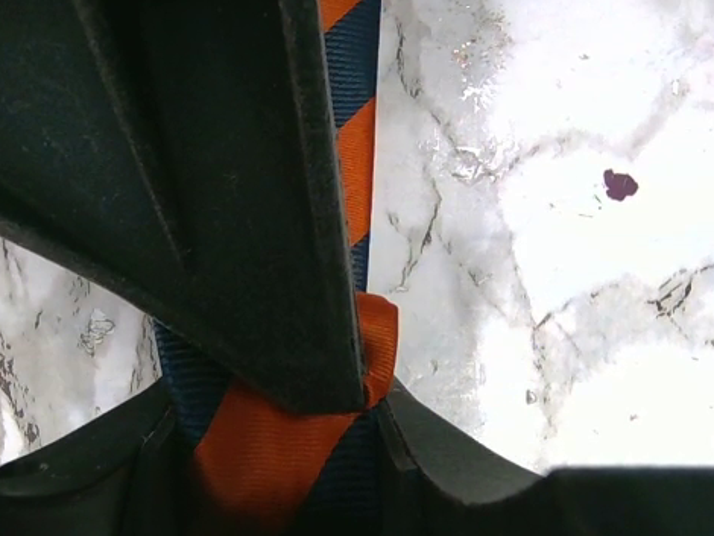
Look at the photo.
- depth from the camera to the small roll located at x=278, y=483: 9cm.
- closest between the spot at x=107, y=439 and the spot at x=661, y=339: The spot at x=107, y=439.
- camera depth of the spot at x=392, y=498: 8cm.
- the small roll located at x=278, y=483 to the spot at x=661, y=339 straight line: 12cm.
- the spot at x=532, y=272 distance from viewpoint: 16cm.
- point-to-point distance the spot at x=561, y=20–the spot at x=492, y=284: 7cm.
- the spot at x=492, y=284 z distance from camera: 16cm.
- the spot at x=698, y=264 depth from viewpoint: 17cm.
